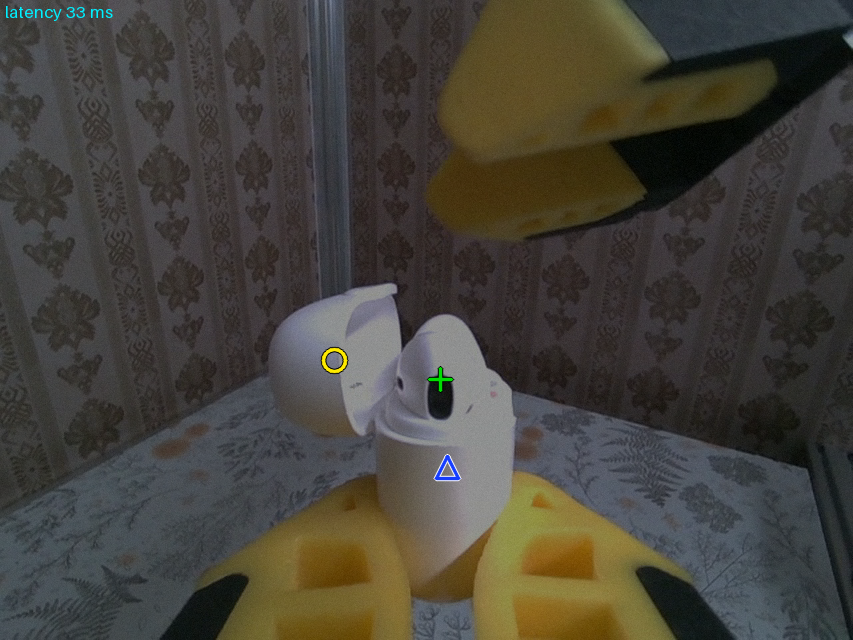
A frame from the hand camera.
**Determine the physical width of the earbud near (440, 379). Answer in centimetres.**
around 1.4cm

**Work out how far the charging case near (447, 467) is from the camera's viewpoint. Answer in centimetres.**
around 6.8cm

